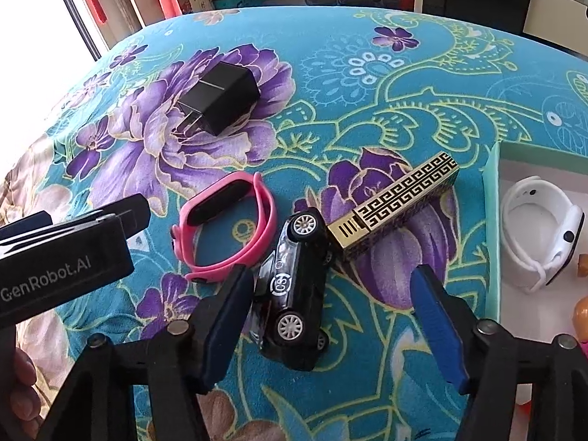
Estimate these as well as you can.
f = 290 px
(1) How wide must the gripper open to fit around the gold patterned lighter @ (x=382, y=213)?
Solution: Around 2.0 centimetres.
(2) closer one? the floral cloth @ (x=366, y=91) / the black toy car @ (x=286, y=311)
Solution: The black toy car.
(3) Compute the norm of the vector from the gold patterned lighter @ (x=382, y=213) to the white smartwatch @ (x=532, y=274).
Solution: Around 7.8 centimetres.
(4) Distance between the floral cloth @ (x=366, y=91) and the black toy car @ (x=286, y=311) please
Solution: Around 16.2 centimetres.
